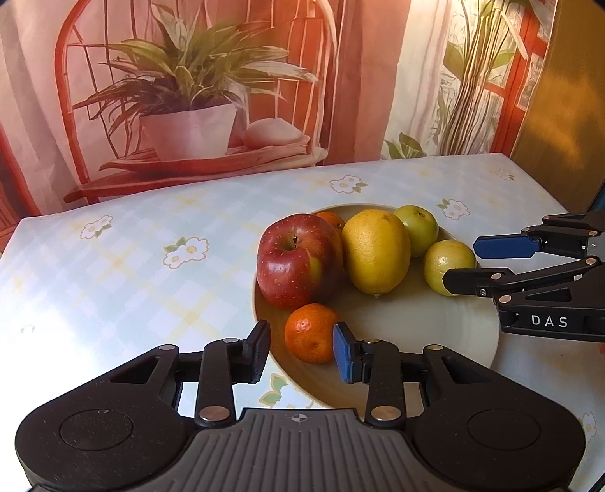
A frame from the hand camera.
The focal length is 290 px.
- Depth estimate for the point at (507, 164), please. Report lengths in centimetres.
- About 44.3 centimetres.
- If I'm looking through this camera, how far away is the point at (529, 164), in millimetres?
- About 560 millimetres.
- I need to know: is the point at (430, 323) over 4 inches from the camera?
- yes
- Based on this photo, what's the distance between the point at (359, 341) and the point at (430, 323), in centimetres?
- Around 13.0 centimetres.
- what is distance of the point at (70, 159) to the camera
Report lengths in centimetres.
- Maybe 34.4 centimetres.
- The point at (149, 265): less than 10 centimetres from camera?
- no
